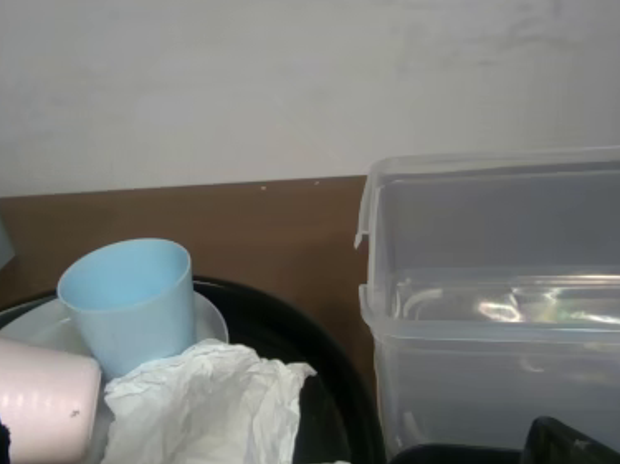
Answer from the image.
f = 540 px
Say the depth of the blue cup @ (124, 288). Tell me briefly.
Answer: The blue cup @ (124, 288) lies at roughly 34.5 centimeters from the camera.
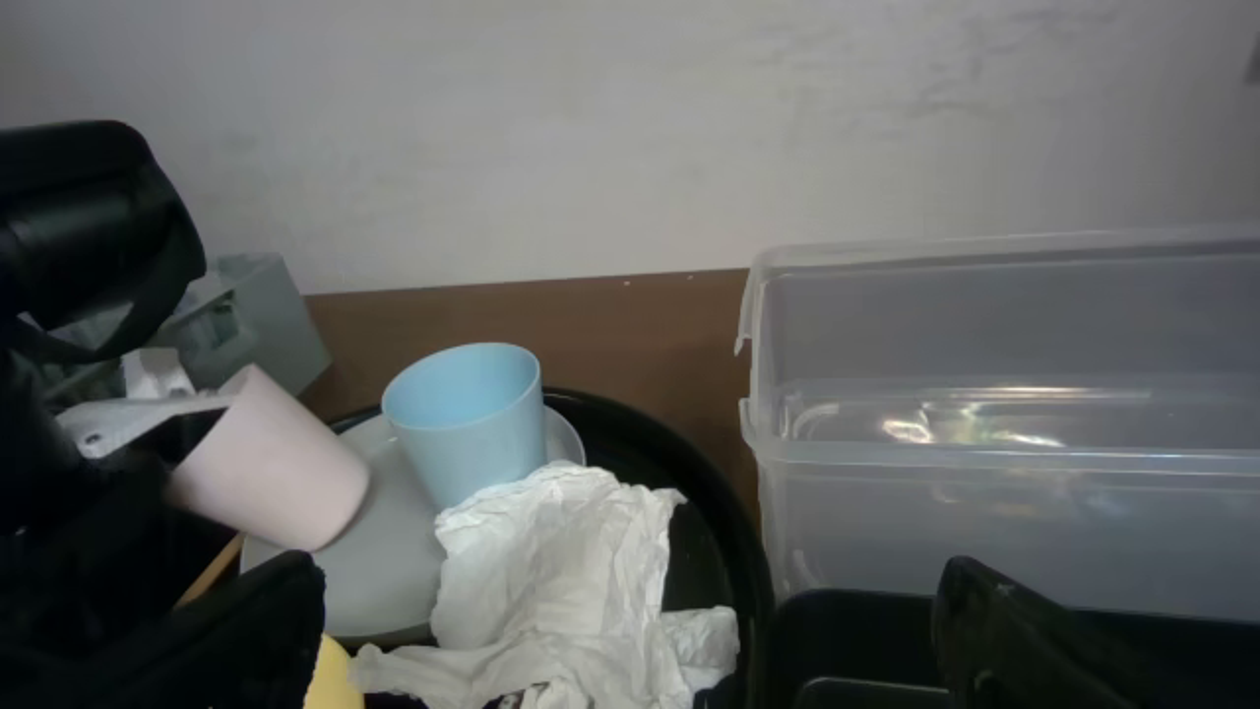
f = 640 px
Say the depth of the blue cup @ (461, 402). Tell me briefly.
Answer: The blue cup @ (461, 402) lies at roughly 34.5 centimeters from the camera.
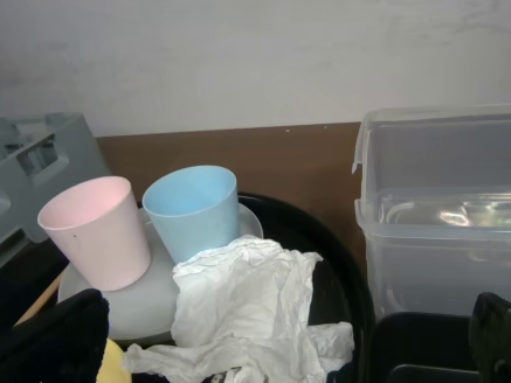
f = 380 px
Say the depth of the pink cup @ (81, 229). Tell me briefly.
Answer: The pink cup @ (81, 229) lies at roughly 29.1 centimeters from the camera.
